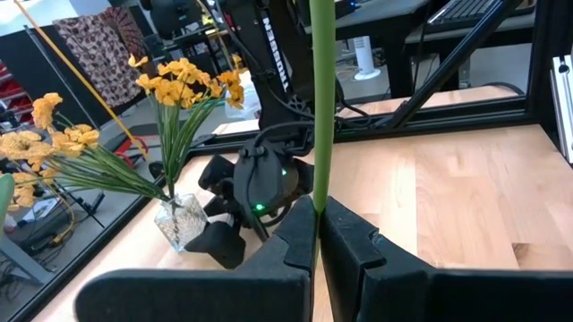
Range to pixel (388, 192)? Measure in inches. 17.2 inches
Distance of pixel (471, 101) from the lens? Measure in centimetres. 58.0 centimetres
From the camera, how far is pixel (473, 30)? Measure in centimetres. 43.8 centimetres
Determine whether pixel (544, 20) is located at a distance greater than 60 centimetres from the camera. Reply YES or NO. NO
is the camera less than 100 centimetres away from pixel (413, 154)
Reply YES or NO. YES
